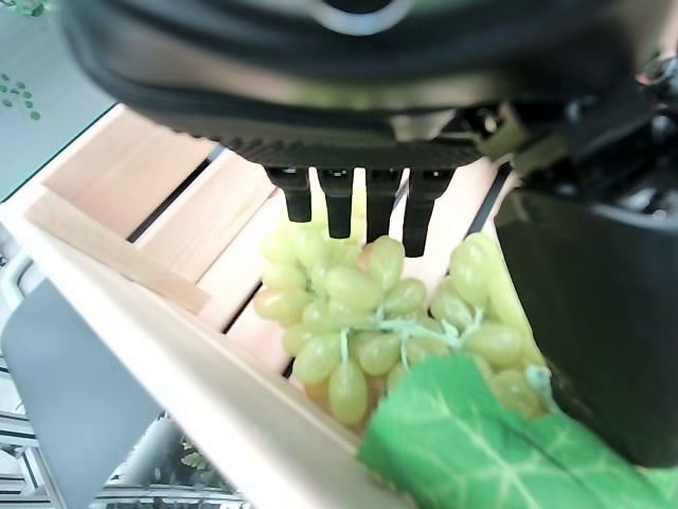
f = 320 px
How far away does the spot at pixel (108, 23) sit from the point where this was shot? (in centimeters) Leave out the unit.
4.4
The spot at pixel (161, 467) vs the spot at pixel (148, 384), which is nearer the lens?
spot at pixel (148, 384)
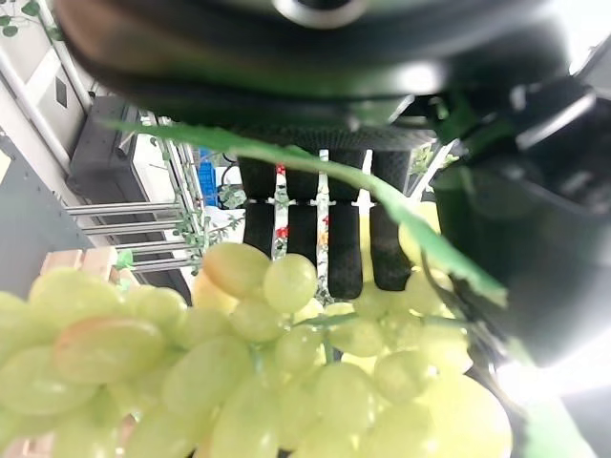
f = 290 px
How far away does the spot at pixel (86, 432) sit from the point where this was shot? (in centimeters) Leave out the unit.
7.2
The spot at pixel (457, 318) vs the spot at pixel (515, 216), which is nearer the lens?
spot at pixel (515, 216)
